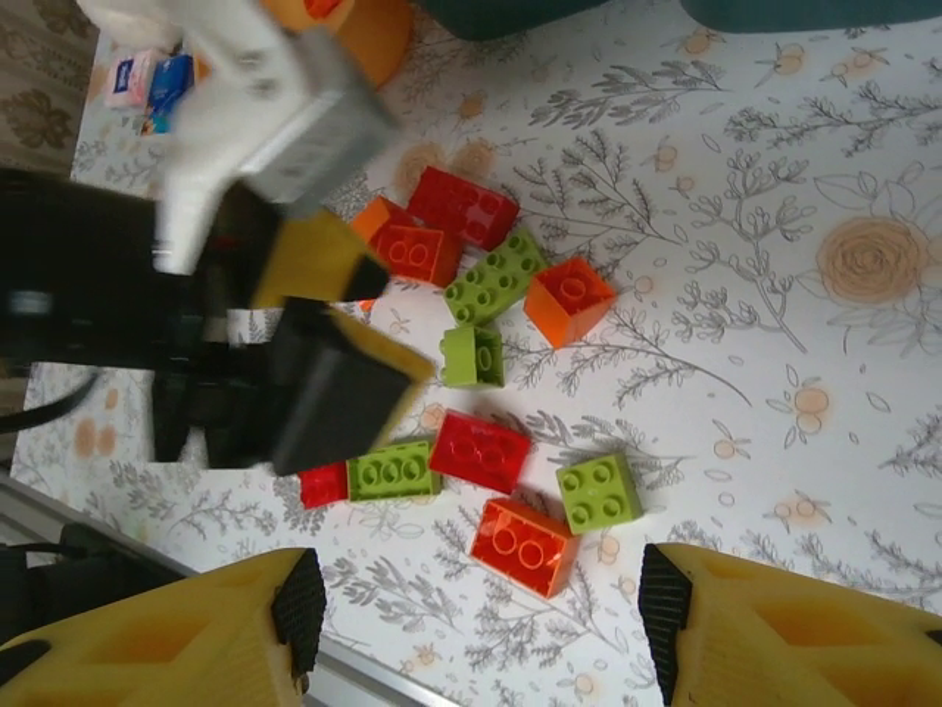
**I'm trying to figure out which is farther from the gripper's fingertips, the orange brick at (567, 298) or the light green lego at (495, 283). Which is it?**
light green lego

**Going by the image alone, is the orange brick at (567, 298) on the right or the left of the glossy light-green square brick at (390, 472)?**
right

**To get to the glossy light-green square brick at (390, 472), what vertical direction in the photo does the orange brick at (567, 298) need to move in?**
down

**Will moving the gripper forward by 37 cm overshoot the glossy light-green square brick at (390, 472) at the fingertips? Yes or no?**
Yes.

